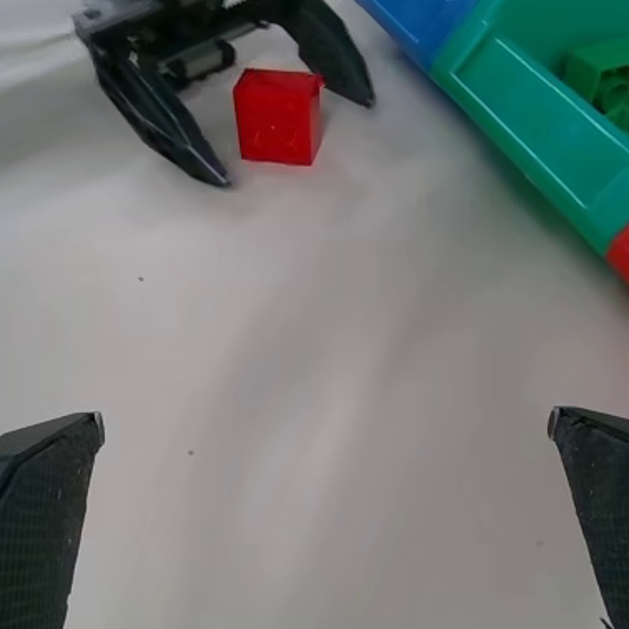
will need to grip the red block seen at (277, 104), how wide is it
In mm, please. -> 33 millimetres
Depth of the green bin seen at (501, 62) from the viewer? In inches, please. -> 9.4 inches
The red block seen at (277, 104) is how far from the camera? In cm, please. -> 25.5 centimetres
